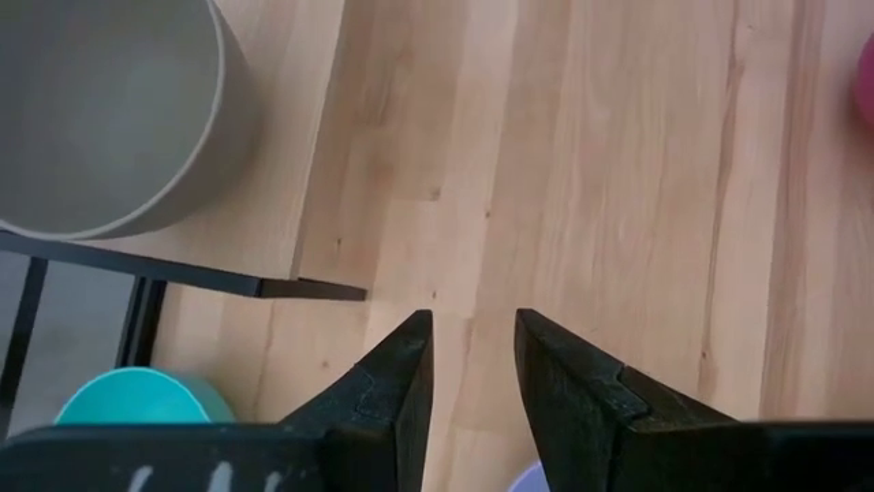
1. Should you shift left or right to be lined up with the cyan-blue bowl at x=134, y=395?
left
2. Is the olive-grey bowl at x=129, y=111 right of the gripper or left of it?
left
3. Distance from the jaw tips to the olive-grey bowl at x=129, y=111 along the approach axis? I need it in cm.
17.2
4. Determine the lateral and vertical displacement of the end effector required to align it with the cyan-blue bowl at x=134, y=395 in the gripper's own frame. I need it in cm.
left by 27.2, down by 18.8
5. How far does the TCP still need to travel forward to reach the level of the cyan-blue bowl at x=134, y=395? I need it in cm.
21.1
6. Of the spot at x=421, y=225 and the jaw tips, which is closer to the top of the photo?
the spot at x=421, y=225
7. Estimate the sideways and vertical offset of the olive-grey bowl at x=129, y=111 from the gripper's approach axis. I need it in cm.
left by 19.4, up by 4.4
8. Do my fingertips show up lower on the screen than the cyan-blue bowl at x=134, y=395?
no
